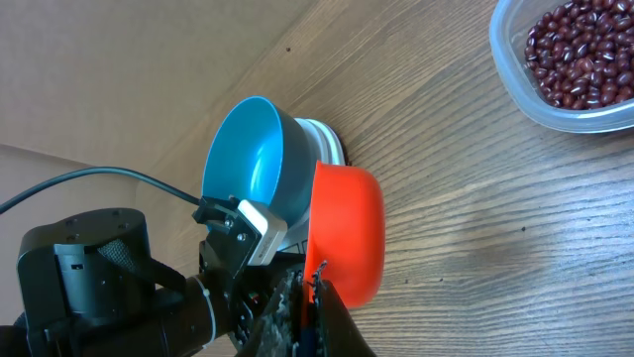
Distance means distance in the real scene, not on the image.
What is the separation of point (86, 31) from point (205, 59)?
0.609 ft

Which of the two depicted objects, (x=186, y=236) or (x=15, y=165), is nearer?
(x=186, y=236)

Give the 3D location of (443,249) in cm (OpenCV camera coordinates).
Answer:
(11.1, 6.2, 27.5)

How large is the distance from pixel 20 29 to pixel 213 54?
0.290m

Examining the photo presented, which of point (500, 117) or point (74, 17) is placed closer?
point (500, 117)

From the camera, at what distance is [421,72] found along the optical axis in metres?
0.330

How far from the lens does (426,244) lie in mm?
287

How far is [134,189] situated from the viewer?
97.8cm

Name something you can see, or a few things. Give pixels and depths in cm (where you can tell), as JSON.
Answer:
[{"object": "orange-red scoop", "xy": [347, 233], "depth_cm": 11.0}, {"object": "cable", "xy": [91, 172]}, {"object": "bowl", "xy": [253, 159], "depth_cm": 43.0}]

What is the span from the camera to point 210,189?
410mm

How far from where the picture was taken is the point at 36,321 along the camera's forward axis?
0.185 metres

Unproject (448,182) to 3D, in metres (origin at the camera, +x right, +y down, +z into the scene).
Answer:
(0.119, 0.005, 0.284)

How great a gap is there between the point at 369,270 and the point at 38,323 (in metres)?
0.202

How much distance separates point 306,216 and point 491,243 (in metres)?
0.180

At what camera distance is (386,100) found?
35.5 centimetres

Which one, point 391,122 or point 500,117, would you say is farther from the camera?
point 391,122

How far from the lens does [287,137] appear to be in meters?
0.308

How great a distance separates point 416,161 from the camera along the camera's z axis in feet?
1.025
